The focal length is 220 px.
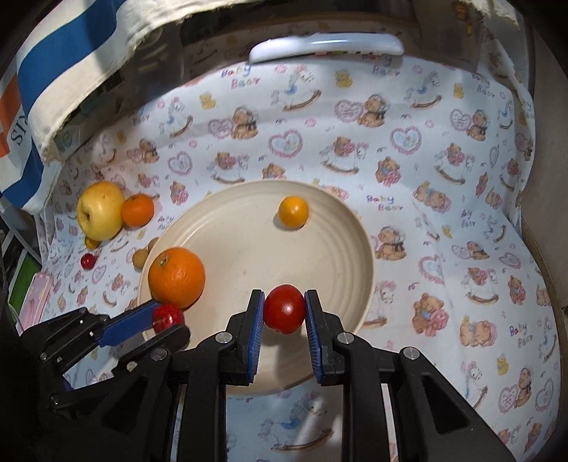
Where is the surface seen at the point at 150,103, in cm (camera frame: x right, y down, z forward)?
(-15.1, -15.4, 17.6)

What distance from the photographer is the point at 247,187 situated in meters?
0.221

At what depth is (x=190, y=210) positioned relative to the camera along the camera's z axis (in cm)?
21.3

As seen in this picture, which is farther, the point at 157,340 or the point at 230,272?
the point at 230,272

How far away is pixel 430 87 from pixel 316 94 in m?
0.120

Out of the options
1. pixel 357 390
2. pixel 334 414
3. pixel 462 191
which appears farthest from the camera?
pixel 462 191

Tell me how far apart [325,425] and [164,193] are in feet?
1.030

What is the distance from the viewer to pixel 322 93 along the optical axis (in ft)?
0.547

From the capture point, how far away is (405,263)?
6.30 inches

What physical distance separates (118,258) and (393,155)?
0.363 meters

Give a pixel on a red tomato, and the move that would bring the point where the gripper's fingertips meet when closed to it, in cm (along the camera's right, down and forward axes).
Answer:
(285, 308), offset (-0.1, -0.1, -2.1)

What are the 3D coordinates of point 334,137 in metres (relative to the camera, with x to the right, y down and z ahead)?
(0.051, -0.105, 0.202)

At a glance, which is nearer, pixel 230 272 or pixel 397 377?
pixel 397 377

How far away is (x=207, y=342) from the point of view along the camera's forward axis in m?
0.075

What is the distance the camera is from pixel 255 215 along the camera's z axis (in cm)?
21.7

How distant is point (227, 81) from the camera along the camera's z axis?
0.532 ft

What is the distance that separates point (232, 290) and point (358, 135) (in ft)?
0.629

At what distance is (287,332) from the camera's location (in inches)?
4.37
